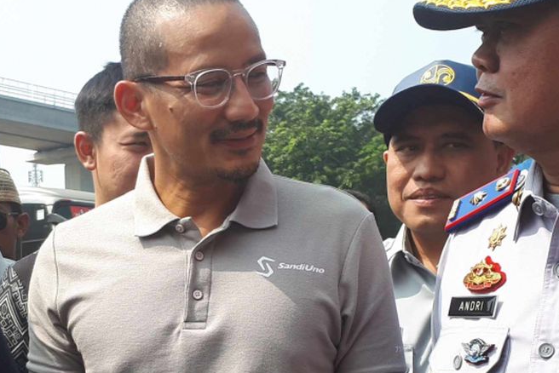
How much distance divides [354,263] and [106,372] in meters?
0.63

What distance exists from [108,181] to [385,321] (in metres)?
1.60

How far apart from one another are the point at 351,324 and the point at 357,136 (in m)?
33.7

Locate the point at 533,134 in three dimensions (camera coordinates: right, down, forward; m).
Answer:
(0.58, -0.12, 2.19)

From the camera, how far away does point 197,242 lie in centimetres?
221

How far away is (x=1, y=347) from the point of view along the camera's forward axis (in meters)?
2.57

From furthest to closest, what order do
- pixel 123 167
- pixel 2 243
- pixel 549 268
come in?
pixel 2 243, pixel 123 167, pixel 549 268

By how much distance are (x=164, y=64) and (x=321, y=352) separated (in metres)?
0.79

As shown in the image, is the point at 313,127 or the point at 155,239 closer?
the point at 155,239

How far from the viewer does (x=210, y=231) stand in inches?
88.6

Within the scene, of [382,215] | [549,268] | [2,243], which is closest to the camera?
[549,268]

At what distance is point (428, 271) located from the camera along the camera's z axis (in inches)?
126

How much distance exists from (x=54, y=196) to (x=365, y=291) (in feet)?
44.2

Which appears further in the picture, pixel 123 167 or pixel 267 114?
pixel 123 167

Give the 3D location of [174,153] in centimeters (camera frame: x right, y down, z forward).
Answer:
(-26, -8, 228)

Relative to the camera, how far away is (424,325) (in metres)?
3.07

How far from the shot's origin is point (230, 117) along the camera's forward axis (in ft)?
7.21

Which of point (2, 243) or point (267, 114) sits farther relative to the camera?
point (2, 243)

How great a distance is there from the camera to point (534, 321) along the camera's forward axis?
209 centimetres

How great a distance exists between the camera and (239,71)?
221 centimetres

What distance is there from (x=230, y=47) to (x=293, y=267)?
0.55 meters

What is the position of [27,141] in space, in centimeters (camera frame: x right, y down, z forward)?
(-1075, -193, 3921)

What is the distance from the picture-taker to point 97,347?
212 centimetres
